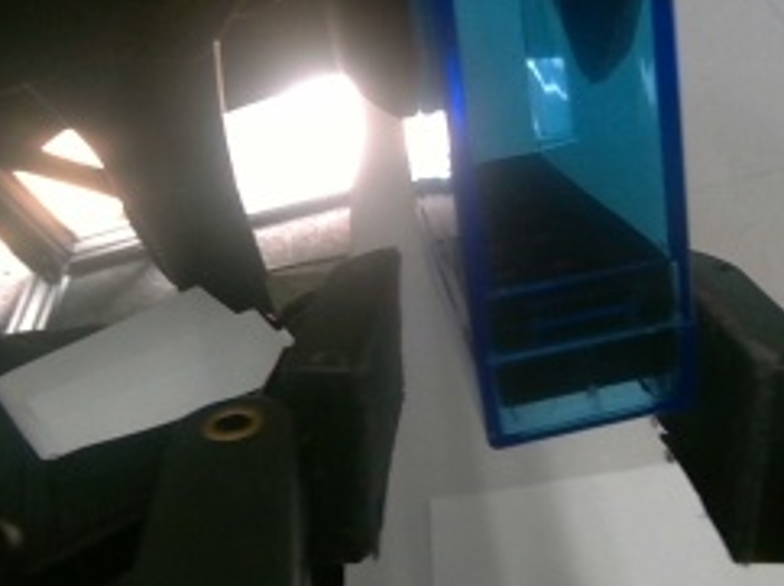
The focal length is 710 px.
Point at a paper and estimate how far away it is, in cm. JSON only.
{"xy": [186, 354], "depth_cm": 30.6}
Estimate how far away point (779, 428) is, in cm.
7.3
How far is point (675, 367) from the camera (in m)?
0.080
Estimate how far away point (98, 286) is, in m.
1.256
